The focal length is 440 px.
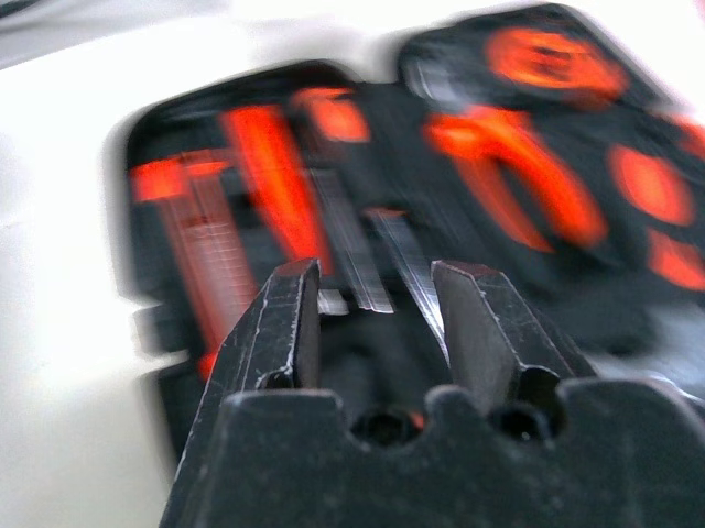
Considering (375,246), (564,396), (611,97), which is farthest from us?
(611,97)

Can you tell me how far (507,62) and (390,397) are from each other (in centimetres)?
18.5

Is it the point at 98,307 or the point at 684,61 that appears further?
the point at 684,61

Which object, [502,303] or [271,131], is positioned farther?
[271,131]

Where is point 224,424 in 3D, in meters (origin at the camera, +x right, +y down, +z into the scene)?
(-0.017, 0.022, 0.060)

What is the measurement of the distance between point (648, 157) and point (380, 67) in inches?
5.69

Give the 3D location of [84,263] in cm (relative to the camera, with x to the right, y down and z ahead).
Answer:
(-12.1, 0.0, 19.9)

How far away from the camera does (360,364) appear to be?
0.551 ft

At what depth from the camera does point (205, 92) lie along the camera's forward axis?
0.720ft

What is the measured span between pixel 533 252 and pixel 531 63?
0.11 metres

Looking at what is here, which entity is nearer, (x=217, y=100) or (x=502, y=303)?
(x=502, y=303)

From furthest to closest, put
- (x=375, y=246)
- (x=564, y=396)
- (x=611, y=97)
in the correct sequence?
1. (x=611, y=97)
2. (x=375, y=246)
3. (x=564, y=396)

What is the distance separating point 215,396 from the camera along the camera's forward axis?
60mm

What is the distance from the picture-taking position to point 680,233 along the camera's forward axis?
0.20 m

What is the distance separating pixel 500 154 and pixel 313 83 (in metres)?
0.11

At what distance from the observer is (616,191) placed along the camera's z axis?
19.4 centimetres

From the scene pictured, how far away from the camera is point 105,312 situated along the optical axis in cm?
19.0

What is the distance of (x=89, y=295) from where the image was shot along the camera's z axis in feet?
0.63

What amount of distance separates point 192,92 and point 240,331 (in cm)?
18.8

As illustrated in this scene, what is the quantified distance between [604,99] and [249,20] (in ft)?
0.70

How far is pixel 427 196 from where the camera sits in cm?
20.0

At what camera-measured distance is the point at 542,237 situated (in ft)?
0.64

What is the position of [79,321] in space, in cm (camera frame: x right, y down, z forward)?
(-11.8, 2.6, 19.0)
